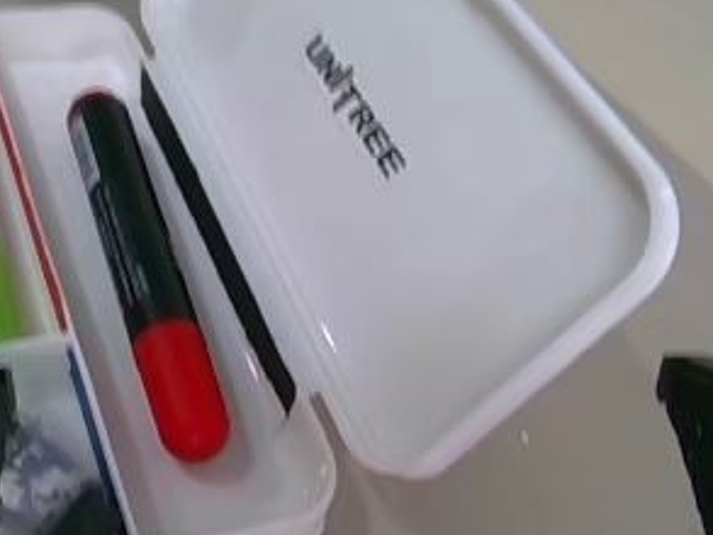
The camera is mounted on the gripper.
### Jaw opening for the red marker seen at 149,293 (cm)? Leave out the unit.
1.7

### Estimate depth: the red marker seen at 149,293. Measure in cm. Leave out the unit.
24.9

